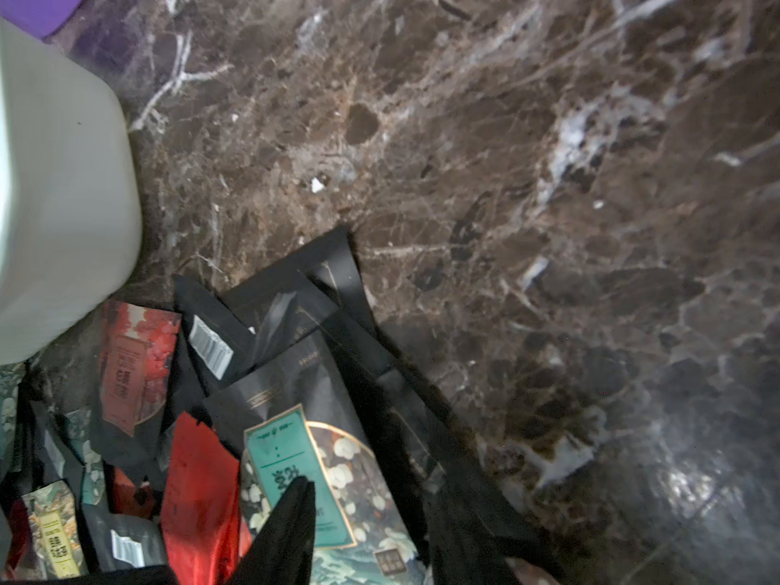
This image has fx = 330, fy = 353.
In the eye-in-hand camera, the up/down gap between the gripper's aim and the white storage box at 6,204 is 0.06 m up.
The teal-labelled tea bag at 290,455 sits 0.04 m from the gripper's fingertips.
The white storage box at 6,204 lies to the gripper's left.
Depth-wise, along the approach, the white storage box at 6,204 lies in front of the fingers by 0.08 m.
